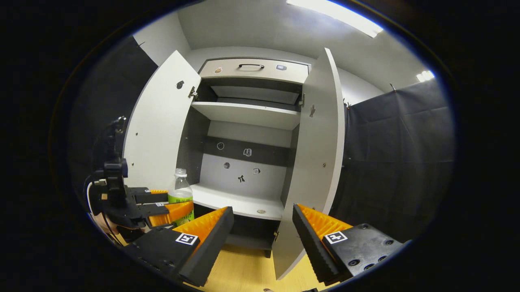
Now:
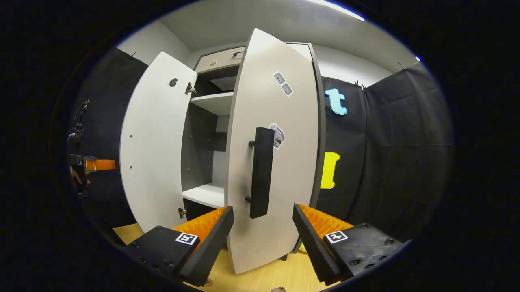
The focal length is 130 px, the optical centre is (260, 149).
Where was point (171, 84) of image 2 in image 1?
[178, 86]
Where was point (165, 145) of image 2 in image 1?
[164, 145]
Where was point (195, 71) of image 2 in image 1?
[199, 75]
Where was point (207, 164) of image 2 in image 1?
[197, 165]
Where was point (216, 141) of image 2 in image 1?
[207, 144]
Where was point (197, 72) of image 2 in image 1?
[201, 77]
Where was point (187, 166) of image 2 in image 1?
[180, 166]
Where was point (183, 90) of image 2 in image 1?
[187, 93]
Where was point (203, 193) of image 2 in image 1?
[196, 193]
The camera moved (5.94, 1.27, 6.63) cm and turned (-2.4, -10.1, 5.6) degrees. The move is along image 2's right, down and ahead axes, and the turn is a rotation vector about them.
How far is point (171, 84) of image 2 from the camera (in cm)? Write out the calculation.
Same point in image 1: (178, 86)
Lens distortion: too large to triangulate
Estimated depth ~ 34.0 cm
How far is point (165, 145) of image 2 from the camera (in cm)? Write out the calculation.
Same point in image 1: (164, 145)
Lens distortion: too large to triangulate
Estimated depth ~ 36.9 cm
